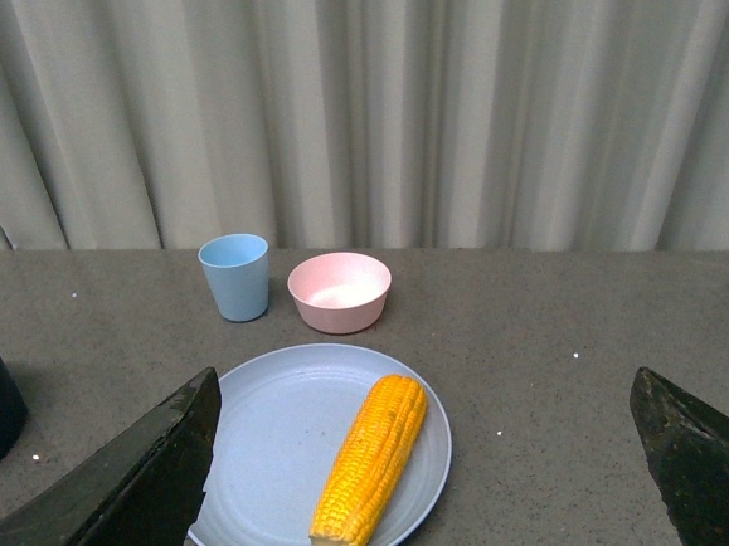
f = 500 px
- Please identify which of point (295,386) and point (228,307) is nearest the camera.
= point (295,386)
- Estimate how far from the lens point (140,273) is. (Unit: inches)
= 27.2
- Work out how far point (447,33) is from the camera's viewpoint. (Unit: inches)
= 24.5
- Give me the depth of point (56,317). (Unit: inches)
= 23.9
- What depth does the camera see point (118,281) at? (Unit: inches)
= 26.5
